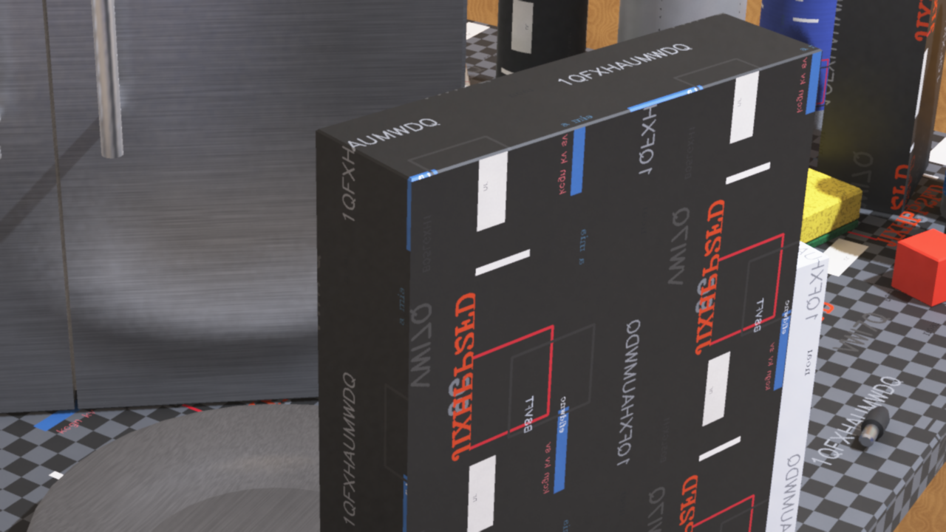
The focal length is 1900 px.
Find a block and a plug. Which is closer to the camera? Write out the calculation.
Block: at (921, 267), depth ≈ 118.8 cm
Plug: at (873, 425), depth ≈ 104.3 cm
Depths: 104.3 < 118.8
Closer: plug
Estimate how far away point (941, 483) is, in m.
1.790
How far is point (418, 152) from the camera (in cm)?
66.6
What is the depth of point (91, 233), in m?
1.002
